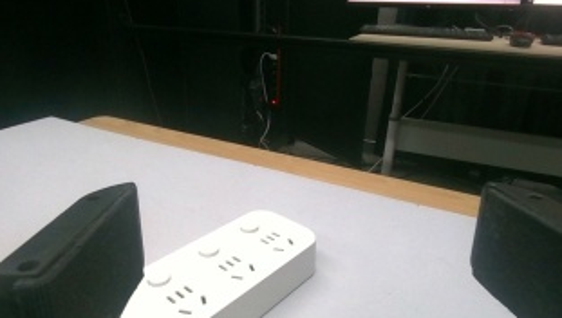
The point at (521, 123) — depth?
[A] 1.86 meters
[B] 3.23 meters
A

Depth ordering question: the point at (259, 176) in front of the point at (427, 161) relative to the camera?
[A] No
[B] Yes
B

Give the depth of the point at (262, 114) relative to the camera.
[A] 4.17 meters
[B] 2.16 meters
[C] 8.07 meters
[D] 1.12 meters
B

From the camera's viewpoint, is the point at (286, 214) closer in than the point at (42, 163)?
[A] No
[B] Yes
B

what's the real distance the point at (521, 123) to the point at (259, 176)
[A] 1.79 meters
[B] 0.87 meters
A

Distance of the point at (427, 161) relative to the point at (42, 163)?
[A] 1.91 meters
[B] 3.52 meters
[C] 6.49 meters
A

Report the depth value at the point at (344, 114).
[A] 2.18 meters
[B] 6.71 meters
[C] 3.83 meters
[D] 1.25 meters
A

